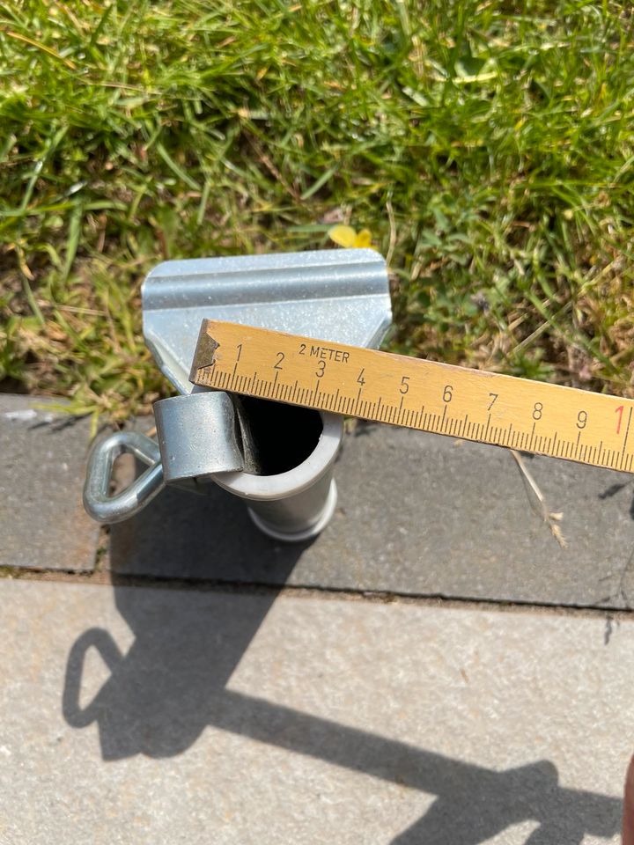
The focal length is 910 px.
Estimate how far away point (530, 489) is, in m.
0.291
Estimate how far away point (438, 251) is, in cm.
30.0
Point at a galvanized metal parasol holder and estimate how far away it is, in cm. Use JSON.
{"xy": [237, 423], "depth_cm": 22.4}
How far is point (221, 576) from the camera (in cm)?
28.7
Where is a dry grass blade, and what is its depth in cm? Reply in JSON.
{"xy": [541, 502], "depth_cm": 29.0}
